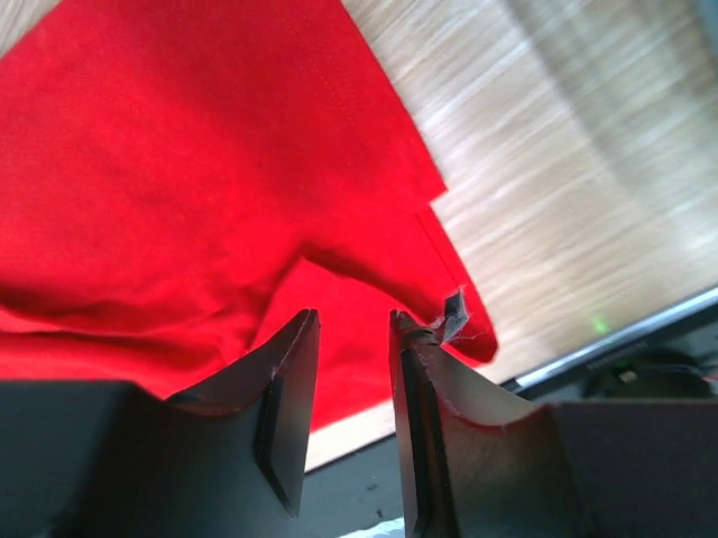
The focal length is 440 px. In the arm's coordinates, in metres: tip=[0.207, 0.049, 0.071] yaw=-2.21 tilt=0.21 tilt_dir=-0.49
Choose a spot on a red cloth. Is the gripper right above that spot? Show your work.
Red cloth: at (218, 170)
Where the gripper would land: (359, 224)
Offset right in the image ≈ -0.057 m
Offset up in the image ≈ 0.027 m
Image right, in the arm's axes = (cos(yaw), sin(yaw)) = (cos(-2.21), sin(-2.21)) = (-0.597, -0.803)
Image up, in the arm's axes = (-sin(yaw), cos(yaw)) = (0.803, -0.597)
Move = offset right · image right + offset up · image up = -0.057 · (-0.597, -0.803) + 0.027 · (0.803, -0.597) = (0.056, 0.030) m
Target = tip + move = (0.207, 0.049) + (0.056, 0.030) = (0.263, 0.079) m
Length of the move = √(0.056² + 0.030²) = 0.064 m
Lined up (within 0.02 m)? 0.064 ≥ 0.02, so no
